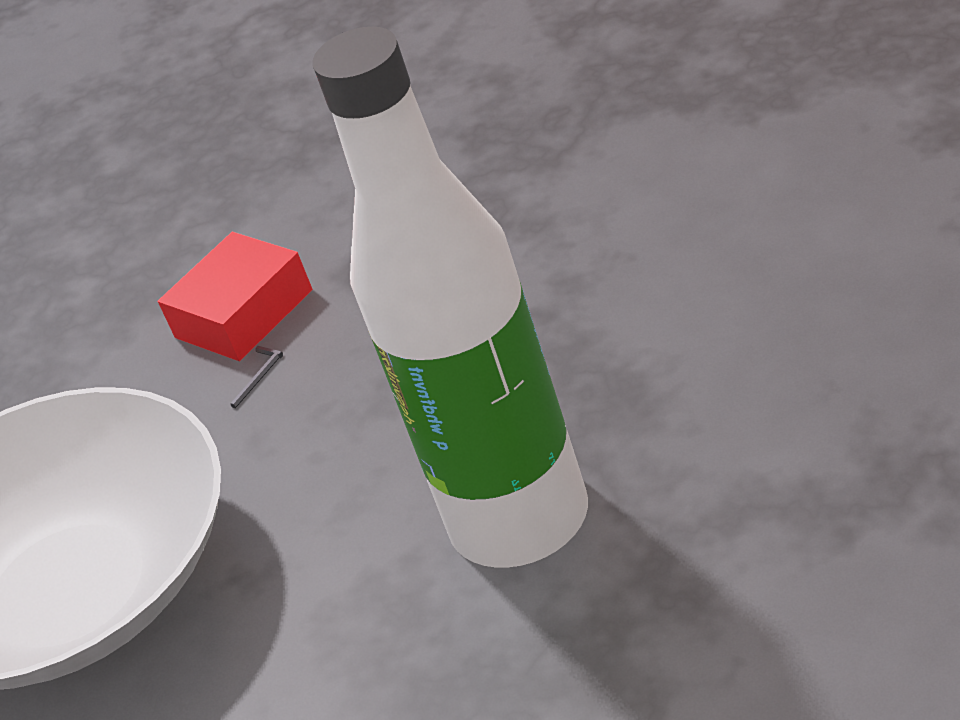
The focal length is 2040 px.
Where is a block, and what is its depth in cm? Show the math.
Position in the image: (235, 295)
Opposite edges: (187, 342), (283, 248)
Size in pixels = sqrt((283 - 187)**2 + (342 - 248)**2) = 134 px
Real size ~ 6.4 cm
Depth = focal length * real size / size in pixels = 2040 * 6.4 / 134 = 97.4 cm
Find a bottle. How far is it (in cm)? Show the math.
Position in the image: (449, 320)
Opposite edges: (366, 324), (514, 268)
Size in pixels = sqrt((514 - 366)**2 + (324 - 268)**2) = 158 px
Real size ~ 5.9 cm
Depth = focal length * real size / size in pixels = 2040 * 5.9 / 158 = 76.2 cm
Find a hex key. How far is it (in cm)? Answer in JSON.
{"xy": [259, 374], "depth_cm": 94.9}
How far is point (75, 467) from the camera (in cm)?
91.3
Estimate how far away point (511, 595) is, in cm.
80.9
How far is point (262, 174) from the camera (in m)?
1.078
